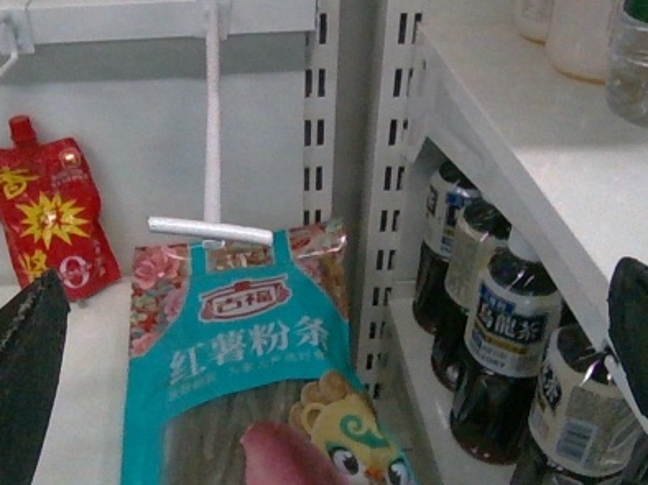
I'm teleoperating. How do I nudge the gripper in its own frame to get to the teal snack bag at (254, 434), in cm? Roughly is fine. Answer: left: 2 centimeters / down: 30 centimeters / forward: 19 centimeters
